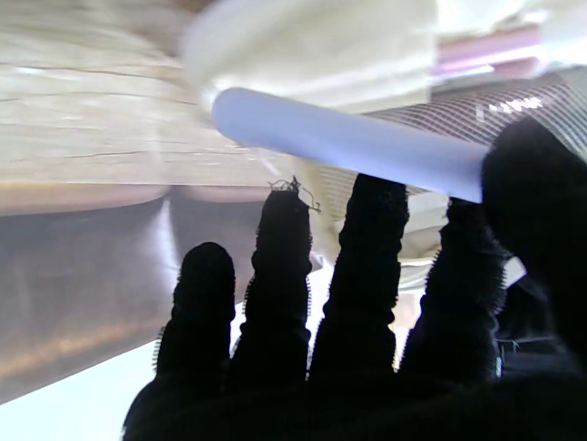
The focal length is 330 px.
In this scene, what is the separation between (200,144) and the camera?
301mm

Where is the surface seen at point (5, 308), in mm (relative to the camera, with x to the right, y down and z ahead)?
(-295, 90, 363)

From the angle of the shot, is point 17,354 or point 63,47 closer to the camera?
point 63,47

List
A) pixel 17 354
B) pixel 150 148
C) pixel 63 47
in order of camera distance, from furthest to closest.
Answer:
pixel 17 354 → pixel 150 148 → pixel 63 47

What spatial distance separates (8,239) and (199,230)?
264 mm

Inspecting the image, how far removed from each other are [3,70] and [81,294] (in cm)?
34.1

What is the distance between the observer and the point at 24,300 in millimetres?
377

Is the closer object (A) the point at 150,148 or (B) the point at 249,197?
(A) the point at 150,148

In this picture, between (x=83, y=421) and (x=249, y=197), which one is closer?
(x=83, y=421)

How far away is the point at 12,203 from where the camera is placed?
1.262 feet

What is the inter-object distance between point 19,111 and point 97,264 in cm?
29.8

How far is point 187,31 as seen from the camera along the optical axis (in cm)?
13.1

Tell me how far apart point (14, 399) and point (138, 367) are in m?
0.130

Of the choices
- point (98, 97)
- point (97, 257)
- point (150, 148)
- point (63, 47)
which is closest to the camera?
point (63, 47)

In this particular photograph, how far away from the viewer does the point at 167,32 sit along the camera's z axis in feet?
0.431

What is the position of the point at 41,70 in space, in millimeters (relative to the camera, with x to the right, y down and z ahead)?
(-110, -66, 153)

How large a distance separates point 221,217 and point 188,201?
7.7cm

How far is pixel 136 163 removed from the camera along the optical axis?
1.147ft

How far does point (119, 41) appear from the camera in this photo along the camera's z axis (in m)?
0.136

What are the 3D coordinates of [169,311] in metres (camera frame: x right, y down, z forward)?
(-0.183, 0.135, 0.512)

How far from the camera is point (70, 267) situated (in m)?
0.422

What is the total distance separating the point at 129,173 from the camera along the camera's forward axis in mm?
392

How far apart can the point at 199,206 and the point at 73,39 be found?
49.5cm
